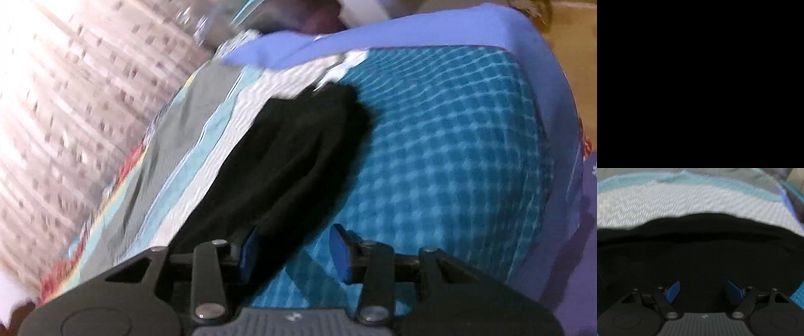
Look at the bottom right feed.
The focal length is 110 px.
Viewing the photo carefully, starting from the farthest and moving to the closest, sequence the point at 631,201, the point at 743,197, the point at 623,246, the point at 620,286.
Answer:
the point at 743,197
the point at 631,201
the point at 623,246
the point at 620,286

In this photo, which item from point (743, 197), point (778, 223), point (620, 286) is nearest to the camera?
point (620, 286)

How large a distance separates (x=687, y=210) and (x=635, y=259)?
17.2 centimetres

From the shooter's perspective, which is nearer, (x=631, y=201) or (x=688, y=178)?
(x=631, y=201)

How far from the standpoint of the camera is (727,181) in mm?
443

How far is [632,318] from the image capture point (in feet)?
0.162

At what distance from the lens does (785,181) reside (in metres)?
0.554

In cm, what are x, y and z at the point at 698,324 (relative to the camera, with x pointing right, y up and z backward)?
(-0.2, -3.9, -5.1)

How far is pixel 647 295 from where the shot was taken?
0.085m

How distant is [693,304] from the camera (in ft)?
0.438

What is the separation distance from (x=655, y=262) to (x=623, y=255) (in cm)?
6.1

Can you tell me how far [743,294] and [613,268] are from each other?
0.614ft

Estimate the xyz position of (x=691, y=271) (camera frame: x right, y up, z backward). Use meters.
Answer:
(-0.013, -0.029, -0.163)

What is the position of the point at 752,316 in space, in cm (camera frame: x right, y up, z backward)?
(3.0, -3.8, -5.2)

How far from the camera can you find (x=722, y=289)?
152 mm

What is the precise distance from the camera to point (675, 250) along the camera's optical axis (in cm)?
17.8

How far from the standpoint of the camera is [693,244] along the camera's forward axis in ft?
0.626

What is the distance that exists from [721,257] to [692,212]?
0.465 feet

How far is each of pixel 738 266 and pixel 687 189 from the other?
32.1 cm

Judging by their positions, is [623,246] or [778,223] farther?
[778,223]

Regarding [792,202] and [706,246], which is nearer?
[706,246]

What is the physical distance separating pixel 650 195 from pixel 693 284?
29.7 centimetres

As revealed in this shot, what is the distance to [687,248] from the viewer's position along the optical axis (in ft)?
0.605
